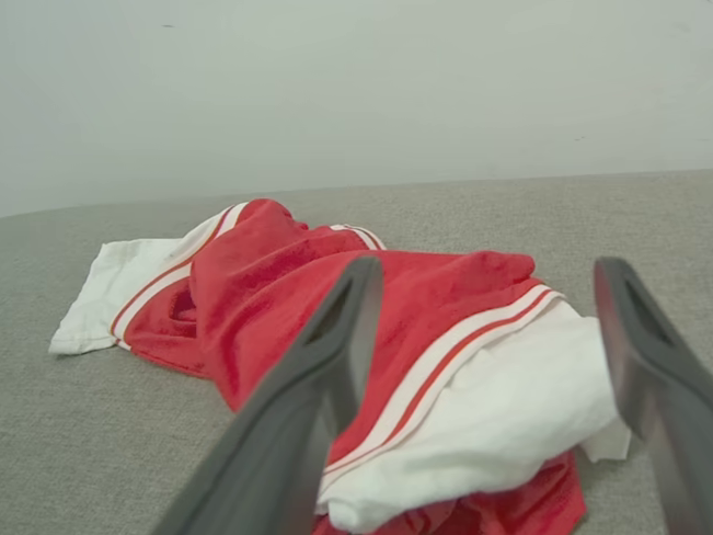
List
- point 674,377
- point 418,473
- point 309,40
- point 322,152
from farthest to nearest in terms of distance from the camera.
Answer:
point 322,152, point 309,40, point 418,473, point 674,377

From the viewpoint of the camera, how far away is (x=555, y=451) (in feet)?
0.59

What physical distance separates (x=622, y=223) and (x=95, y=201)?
794mm

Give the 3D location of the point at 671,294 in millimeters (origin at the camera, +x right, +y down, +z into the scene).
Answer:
(177, 16, 273)

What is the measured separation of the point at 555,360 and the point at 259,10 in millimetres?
596

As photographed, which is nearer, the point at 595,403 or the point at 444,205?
the point at 595,403

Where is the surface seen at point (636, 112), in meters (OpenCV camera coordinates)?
(0.314, -0.177, 0.548)

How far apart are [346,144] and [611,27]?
34.8 centimetres

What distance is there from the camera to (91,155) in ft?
2.80

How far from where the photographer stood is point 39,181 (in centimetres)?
91.7

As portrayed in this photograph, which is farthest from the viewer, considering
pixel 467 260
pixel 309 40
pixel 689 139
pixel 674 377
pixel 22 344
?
pixel 309 40

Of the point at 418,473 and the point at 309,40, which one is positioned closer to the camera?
the point at 418,473

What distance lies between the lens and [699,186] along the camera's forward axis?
37.5 cm

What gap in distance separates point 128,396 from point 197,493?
276 mm

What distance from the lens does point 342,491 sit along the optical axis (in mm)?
172

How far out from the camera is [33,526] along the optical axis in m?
0.27

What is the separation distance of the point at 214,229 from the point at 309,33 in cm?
33.1

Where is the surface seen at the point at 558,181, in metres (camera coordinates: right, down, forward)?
(0.174, -0.075, 0.440)

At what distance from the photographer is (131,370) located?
0.34 m

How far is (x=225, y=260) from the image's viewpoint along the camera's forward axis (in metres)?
0.34

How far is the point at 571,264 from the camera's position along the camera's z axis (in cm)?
31.8

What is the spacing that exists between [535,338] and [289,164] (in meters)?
0.58

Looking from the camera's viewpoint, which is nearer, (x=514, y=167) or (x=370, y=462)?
(x=370, y=462)
